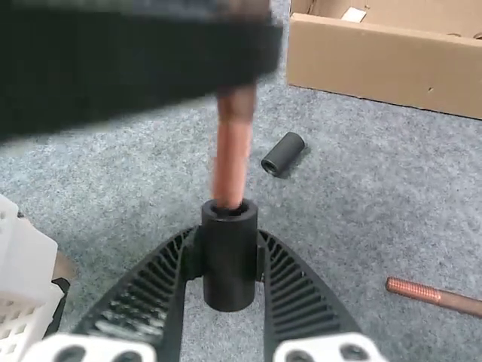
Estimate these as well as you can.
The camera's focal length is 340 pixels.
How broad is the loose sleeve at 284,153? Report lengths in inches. 0.7
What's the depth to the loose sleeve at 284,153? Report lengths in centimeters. 25.5
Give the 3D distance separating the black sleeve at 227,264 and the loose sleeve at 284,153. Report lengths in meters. 0.156
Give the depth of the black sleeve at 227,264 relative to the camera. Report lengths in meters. 0.110
